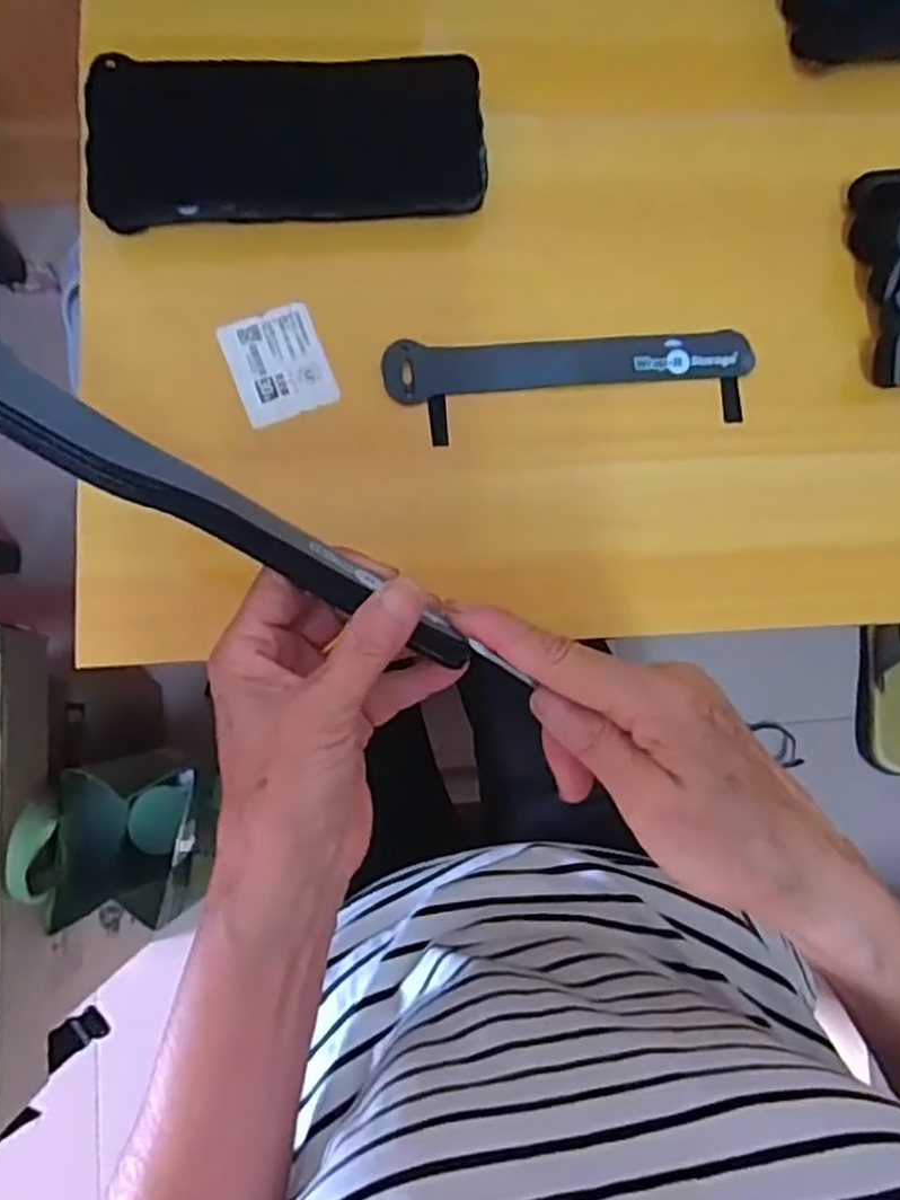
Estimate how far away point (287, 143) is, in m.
0.394
